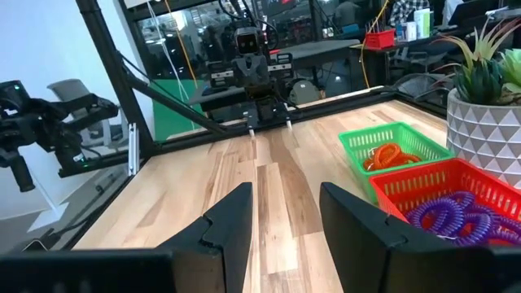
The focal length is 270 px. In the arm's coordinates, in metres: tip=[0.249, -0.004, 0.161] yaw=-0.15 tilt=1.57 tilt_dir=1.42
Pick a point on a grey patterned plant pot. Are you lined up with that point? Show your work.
Grey patterned plant pot: pixel (483, 130)
Where the gripper would land, going straight down: below the image
Gap right in the image ≈ 0.210 m
Gap up in the image ≈ 0.167 m
Image right, in the arm's axes = (cos(yaw), sin(yaw)) = (cos(-0.15), sin(-0.15)) = (0.989, -0.149)
Image up, in the arm's axes = (-sin(yaw), cos(yaw)) = (0.149, 0.989)
Move = gap right × image right + gap up × image up = 0.210 × (0.989, -0.149) + 0.167 × (0.149, 0.989) = (0.233, 0.134) m
New position = tip + move = (0.249, -0.004) + (0.233, 0.134) = (0.482, 0.130) m
Distance to move = √(0.233² + 0.134²) = 0.269 m
Lined up (within 0.02 m)? 0.269 ≥ 0.02, so no
